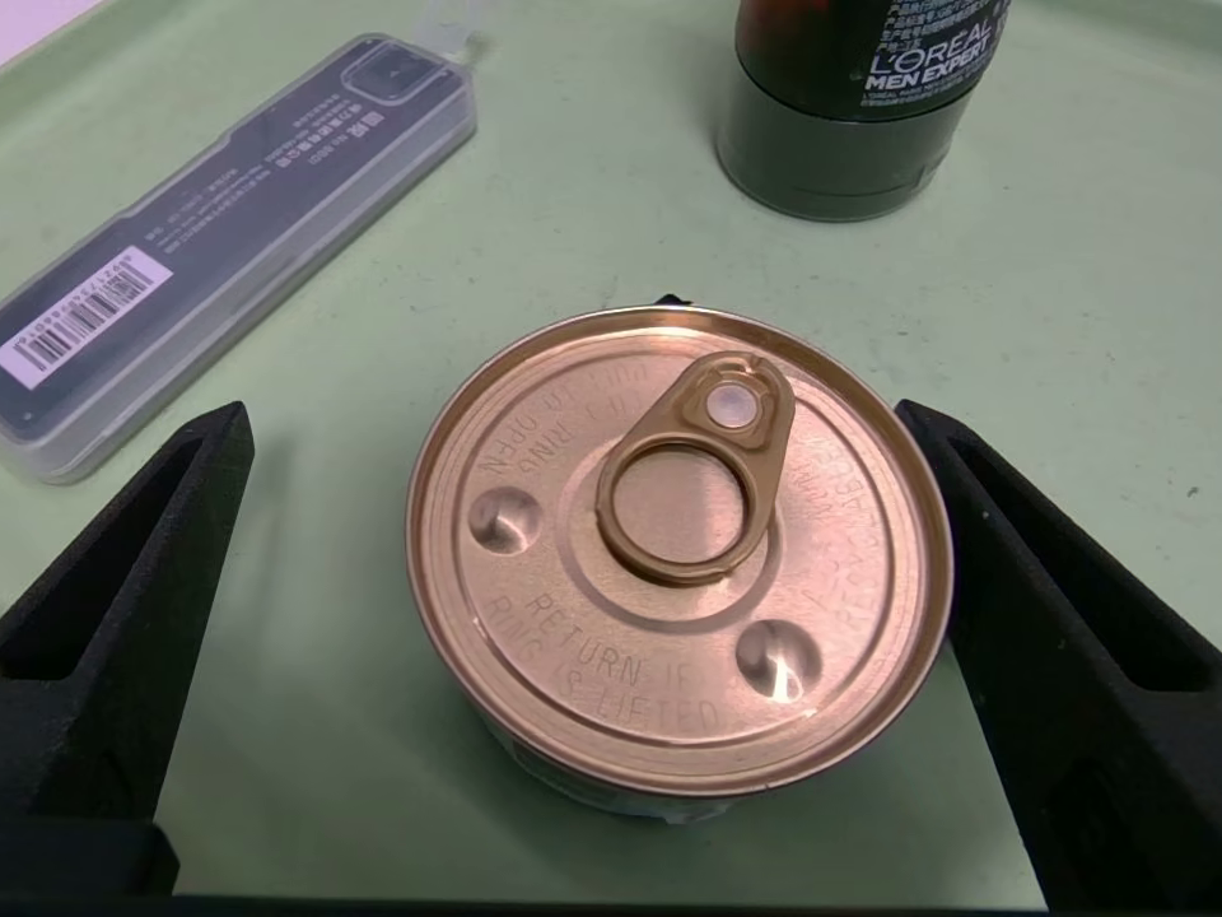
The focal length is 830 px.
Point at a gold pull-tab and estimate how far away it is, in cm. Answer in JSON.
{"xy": [722, 412], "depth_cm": 11.0}
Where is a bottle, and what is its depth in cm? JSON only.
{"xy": [863, 68], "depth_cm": 14.1}
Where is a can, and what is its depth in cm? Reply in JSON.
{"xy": [682, 539], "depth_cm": 10.2}
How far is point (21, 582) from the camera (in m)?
0.14
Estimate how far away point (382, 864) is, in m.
0.12
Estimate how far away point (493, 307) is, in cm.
16.9
